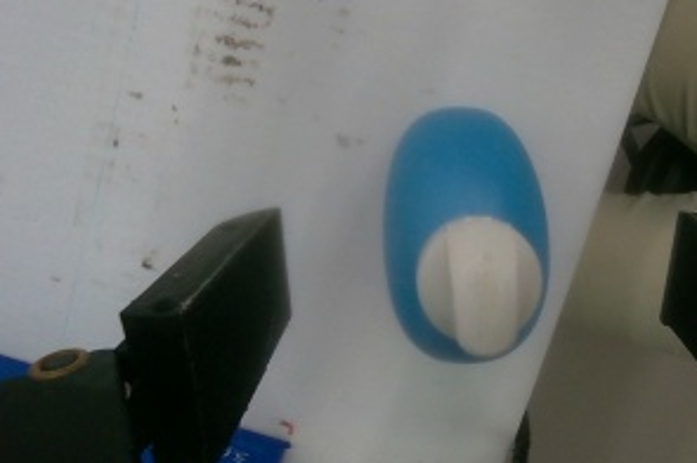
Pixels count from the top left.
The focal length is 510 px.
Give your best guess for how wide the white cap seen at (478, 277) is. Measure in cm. I'd say 3.2 centimeters.
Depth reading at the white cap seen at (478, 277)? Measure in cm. It's about 12.4 centimeters away.
